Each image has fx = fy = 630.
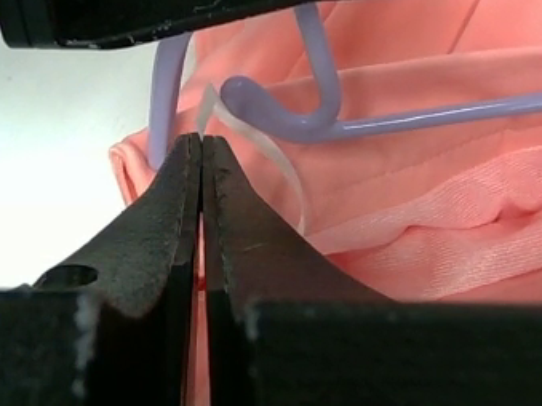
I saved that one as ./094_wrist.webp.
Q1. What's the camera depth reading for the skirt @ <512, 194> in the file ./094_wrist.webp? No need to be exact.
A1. about 27cm

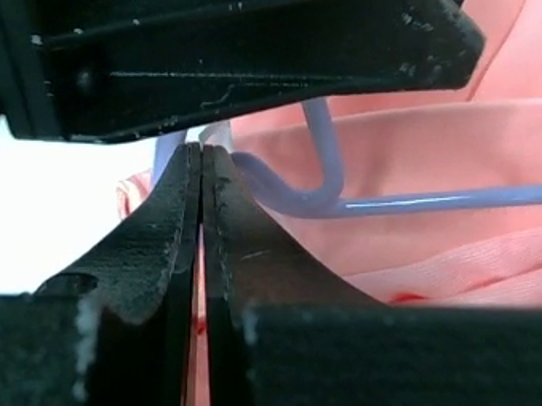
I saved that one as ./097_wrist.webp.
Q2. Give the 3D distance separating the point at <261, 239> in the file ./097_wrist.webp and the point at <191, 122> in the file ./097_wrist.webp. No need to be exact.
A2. about 3cm

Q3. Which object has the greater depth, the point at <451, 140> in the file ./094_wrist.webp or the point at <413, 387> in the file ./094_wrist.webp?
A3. the point at <451, 140> in the file ./094_wrist.webp

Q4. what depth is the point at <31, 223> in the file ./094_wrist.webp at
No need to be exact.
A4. about 29cm

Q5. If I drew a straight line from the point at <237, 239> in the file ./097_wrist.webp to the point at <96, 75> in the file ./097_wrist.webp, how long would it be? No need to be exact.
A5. about 4cm

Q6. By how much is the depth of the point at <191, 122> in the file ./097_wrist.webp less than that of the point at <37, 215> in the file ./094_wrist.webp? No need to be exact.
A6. 19cm

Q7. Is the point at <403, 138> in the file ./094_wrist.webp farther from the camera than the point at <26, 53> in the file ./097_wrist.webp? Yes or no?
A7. yes

